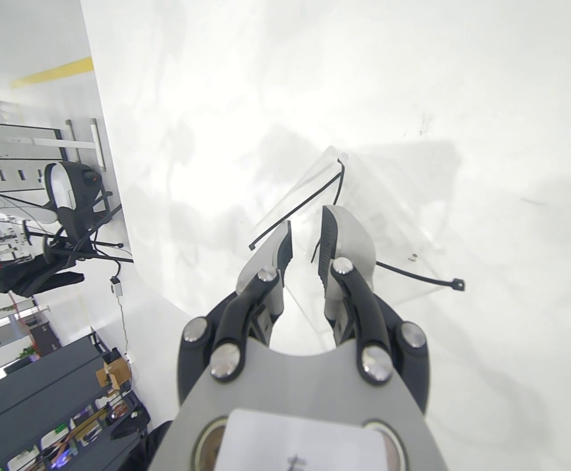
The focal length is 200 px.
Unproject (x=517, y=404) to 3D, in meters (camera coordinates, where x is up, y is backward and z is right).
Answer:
(-0.119, -0.126, 0.138)

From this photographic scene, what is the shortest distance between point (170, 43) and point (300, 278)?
0.287 metres

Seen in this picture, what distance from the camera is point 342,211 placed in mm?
105

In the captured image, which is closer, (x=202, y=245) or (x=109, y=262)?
(x=202, y=245)

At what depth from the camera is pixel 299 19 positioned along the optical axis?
0.142 meters

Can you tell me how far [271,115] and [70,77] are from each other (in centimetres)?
315.7

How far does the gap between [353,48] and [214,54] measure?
0.138 m

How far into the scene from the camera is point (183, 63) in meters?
0.213

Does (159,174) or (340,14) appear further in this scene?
(159,174)

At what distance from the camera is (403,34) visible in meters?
0.115

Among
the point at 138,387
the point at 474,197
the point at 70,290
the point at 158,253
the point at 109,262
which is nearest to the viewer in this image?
the point at 474,197

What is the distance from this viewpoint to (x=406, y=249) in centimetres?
14.0

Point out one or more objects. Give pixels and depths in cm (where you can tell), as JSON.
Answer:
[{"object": "clear plastic sheet", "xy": [392, 215]}, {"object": "white counter", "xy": [267, 88], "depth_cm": 16.7}]

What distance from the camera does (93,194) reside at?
1.958m

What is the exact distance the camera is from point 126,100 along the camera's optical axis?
0.287 metres

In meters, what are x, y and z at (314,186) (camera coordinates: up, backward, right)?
(0.028, -0.165, 0.010)

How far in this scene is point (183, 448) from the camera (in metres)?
0.047

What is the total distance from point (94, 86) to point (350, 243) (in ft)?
8.924
